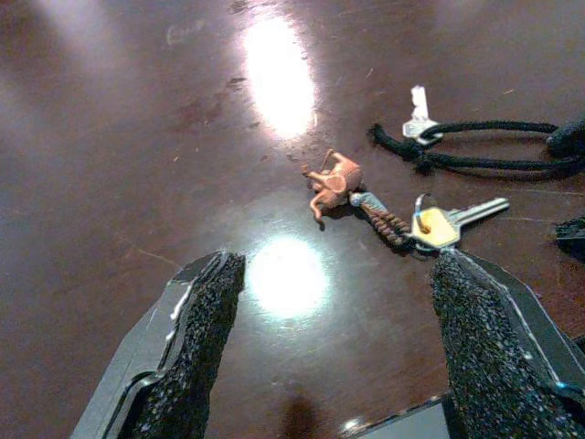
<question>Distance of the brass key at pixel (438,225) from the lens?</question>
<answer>17.3cm.</answer>
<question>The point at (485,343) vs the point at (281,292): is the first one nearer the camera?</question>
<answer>Yes.</answer>
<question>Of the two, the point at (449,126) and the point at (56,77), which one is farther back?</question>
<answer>The point at (56,77).</answer>
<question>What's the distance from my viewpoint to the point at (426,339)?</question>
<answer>14.5cm.</answer>
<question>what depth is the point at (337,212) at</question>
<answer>19.3cm.</answer>
